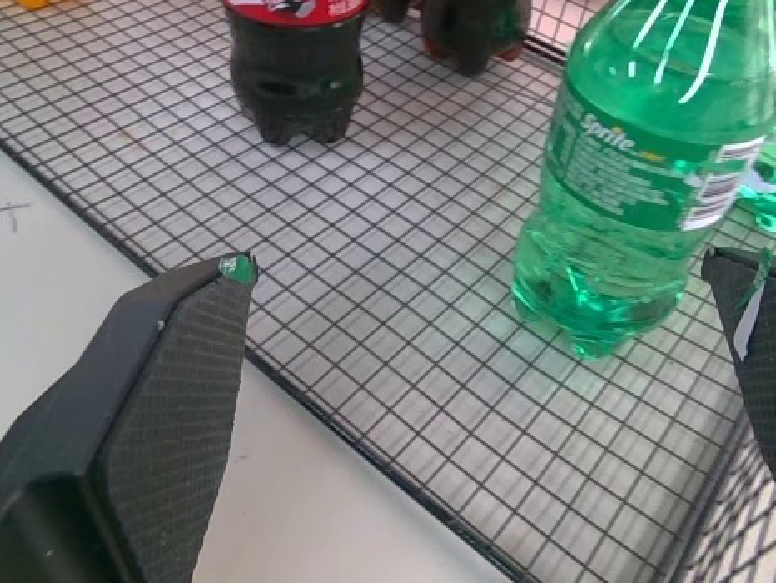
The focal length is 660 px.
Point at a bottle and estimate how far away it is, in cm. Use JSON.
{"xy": [656, 120], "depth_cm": 17.2}
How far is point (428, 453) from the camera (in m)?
0.218
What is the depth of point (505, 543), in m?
0.201
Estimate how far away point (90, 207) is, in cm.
27.7
